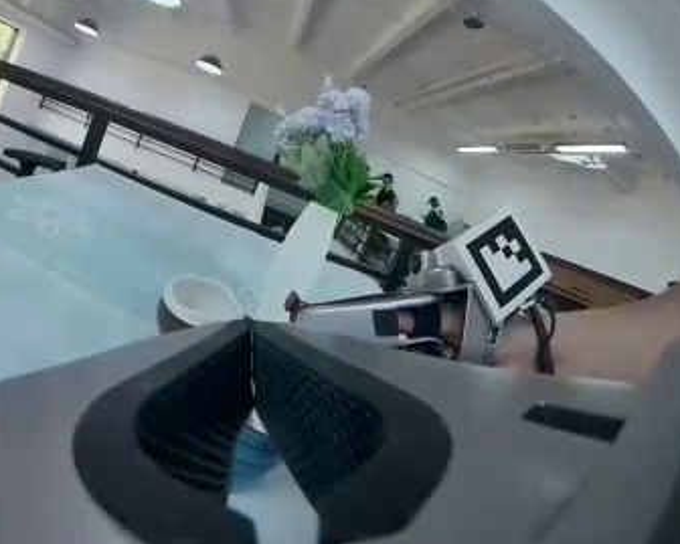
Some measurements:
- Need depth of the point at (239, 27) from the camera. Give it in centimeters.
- about 426.3 centimetres
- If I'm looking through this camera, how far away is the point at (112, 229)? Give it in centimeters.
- about 48.4 centimetres
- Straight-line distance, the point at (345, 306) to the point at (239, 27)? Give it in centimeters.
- about 630.6 centimetres
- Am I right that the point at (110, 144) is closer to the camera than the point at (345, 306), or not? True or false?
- false
